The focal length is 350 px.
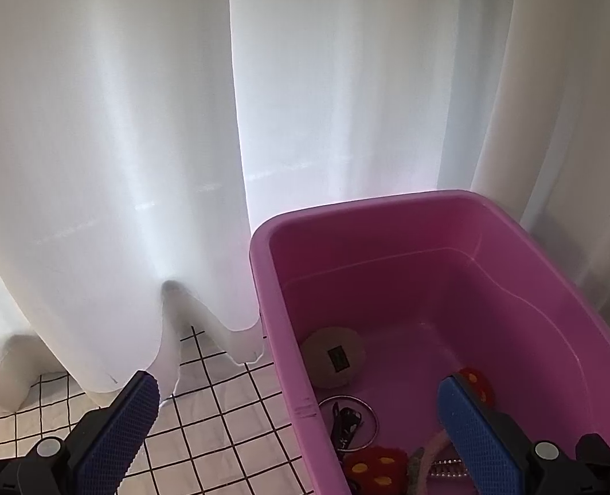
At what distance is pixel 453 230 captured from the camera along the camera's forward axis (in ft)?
1.136

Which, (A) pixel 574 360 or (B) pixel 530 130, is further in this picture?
(B) pixel 530 130

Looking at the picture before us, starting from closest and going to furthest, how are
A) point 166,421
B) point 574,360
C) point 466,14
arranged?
point 574,360
point 466,14
point 166,421

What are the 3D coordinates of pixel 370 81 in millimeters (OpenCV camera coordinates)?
(56, -144, 276)

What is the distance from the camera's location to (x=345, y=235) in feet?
1.028

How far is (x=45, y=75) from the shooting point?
0.493 ft

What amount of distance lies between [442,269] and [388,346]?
0.370 ft

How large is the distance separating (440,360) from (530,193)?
22.5 cm

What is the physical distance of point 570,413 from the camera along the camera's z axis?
0.226m

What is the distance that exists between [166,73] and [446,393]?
230 mm

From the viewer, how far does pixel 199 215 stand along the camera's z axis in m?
0.268

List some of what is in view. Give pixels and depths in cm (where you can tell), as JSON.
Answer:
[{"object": "pink plastic bin", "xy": [265, 260], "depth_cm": 25.1}, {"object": "ring", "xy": [356, 421]}]

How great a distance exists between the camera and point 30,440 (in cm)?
28.3

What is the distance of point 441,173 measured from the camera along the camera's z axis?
36.6cm

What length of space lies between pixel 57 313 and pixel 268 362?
0.815 ft

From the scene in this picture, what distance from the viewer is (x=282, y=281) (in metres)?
0.306

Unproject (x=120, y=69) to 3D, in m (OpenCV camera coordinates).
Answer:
(-0.140, -0.141, 0.220)

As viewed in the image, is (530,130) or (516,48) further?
(530,130)
